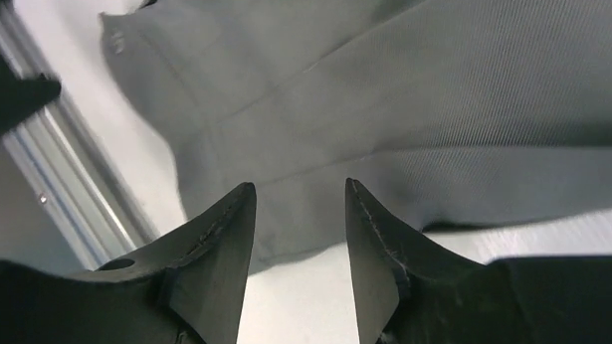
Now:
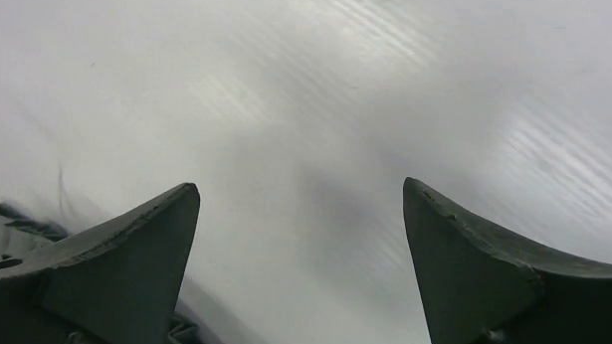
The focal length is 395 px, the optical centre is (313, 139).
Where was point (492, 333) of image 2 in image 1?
on the gripper
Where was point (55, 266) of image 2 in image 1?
on the gripper
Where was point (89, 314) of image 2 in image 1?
on the gripper
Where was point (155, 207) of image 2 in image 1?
on the gripper
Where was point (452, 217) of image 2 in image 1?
on the gripper
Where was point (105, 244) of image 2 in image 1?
on the gripper
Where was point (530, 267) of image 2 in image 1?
on the gripper
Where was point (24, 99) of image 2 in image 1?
out of view
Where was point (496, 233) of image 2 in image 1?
on the gripper
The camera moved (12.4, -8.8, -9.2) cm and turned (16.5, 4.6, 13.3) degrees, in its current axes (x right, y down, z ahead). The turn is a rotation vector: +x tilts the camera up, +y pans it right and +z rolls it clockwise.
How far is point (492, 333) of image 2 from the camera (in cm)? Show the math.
Match in image 1: it moves with the camera, so can't triangulate
Depth ≈ 7.5 cm
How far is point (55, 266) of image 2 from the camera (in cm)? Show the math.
Match in image 1: it moves with the camera, so can't triangulate
Depth ≈ 7.1 cm
